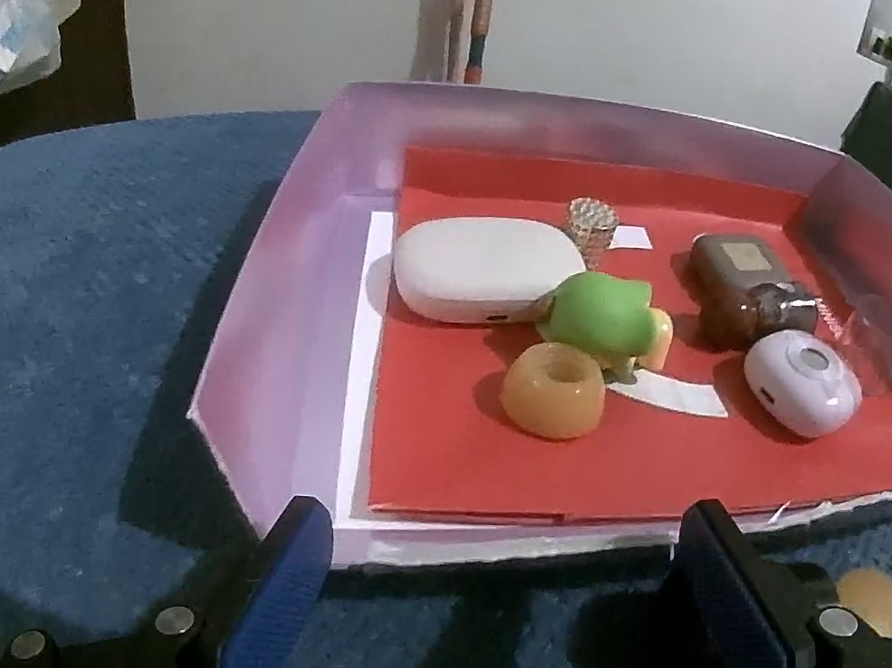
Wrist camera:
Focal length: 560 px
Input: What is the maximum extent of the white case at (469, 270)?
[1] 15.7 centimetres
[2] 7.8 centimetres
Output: 2
